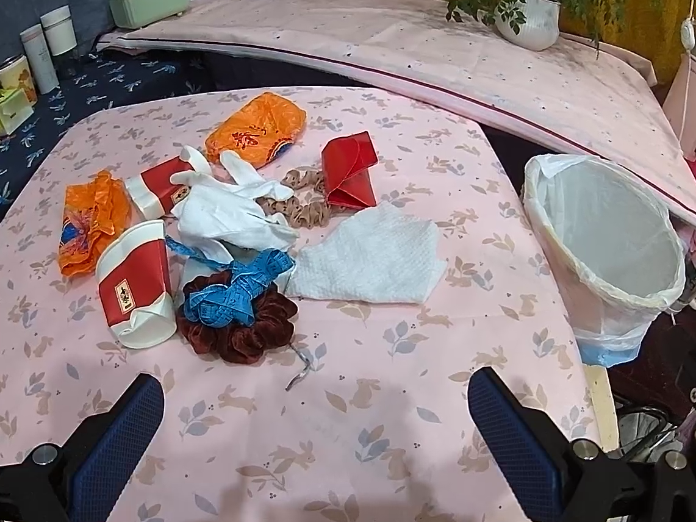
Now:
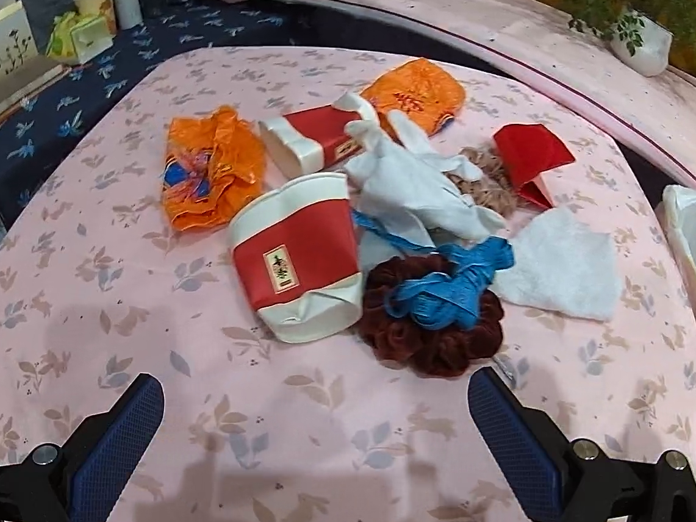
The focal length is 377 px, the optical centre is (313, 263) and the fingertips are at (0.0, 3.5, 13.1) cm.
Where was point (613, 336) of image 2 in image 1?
[430, 315]
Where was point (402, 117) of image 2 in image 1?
[232, 156]
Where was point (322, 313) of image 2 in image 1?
[143, 324]
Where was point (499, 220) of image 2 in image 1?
[290, 232]
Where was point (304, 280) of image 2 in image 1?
[137, 302]
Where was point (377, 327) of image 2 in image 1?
[188, 331]
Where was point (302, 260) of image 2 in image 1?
[135, 288]
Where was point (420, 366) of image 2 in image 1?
[224, 357]
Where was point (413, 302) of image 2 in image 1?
[198, 308]
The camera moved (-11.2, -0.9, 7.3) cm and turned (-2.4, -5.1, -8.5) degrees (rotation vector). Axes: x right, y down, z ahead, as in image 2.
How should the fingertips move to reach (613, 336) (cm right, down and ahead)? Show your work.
Same point in image 1: (430, 315)
Lens distortion: too large to triangulate
Depth ≈ 21.3 cm
Right of the camera ≈ 22.7 cm
Down from the camera ≈ 5.5 cm
From the fingertips = (right, down, depth) - fingertips = (22.7, 5.5, 21.3) - (0.0, 3.5, 13.1) = (22.7, 2.0, 8.2) cm
If I closed now, would that point be between the fingertips? no
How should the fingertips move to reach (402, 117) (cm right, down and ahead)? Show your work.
Same point in image 1: (232, 156)
Lens distortion: too large to triangulate
Depth ≈ 30.6 cm
Right of the camera ≈ 7.9 cm
Down from the camera ≈ -12.7 cm
From the fingertips = (right, down, depth) - fingertips = (7.9, -12.7, 30.6) - (0.0, 3.5, 13.1) = (7.9, -16.2, 17.5) cm
If I closed now, would that point be between the fingertips? no
